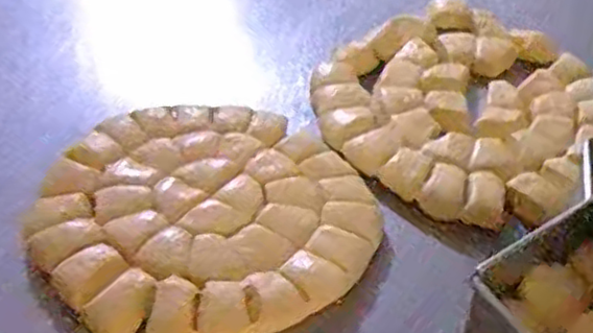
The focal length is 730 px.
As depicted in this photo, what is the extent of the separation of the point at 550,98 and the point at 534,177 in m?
0.120

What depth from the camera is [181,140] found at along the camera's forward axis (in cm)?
69.3

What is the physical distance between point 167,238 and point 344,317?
160mm

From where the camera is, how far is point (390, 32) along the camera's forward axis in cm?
81.7

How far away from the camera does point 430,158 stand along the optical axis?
26.85 inches

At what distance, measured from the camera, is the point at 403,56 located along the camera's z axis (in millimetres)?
792

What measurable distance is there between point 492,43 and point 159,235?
1.421ft

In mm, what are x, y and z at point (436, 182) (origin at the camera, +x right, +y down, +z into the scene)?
(129, 15, 665)

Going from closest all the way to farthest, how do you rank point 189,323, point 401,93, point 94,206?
1. point 189,323
2. point 94,206
3. point 401,93

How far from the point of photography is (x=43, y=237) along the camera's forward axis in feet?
1.966

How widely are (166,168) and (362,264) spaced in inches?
7.83

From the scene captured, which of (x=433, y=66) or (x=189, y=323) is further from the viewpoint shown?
(x=433, y=66)

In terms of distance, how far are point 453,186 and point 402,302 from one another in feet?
0.439

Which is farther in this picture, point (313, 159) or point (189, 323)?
point (313, 159)

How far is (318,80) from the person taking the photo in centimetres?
76.4

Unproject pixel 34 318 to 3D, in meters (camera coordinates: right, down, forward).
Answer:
(-0.189, 0.110, 0.549)

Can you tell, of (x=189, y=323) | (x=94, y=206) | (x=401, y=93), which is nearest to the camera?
(x=189, y=323)

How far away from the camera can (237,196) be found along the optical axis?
64.0 cm

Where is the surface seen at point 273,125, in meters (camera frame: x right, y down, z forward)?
(-0.022, -0.040, 0.715)

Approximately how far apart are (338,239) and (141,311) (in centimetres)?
16.7

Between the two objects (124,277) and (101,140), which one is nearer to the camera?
(124,277)

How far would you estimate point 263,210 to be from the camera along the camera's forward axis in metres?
0.630

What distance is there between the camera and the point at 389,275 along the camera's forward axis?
601mm
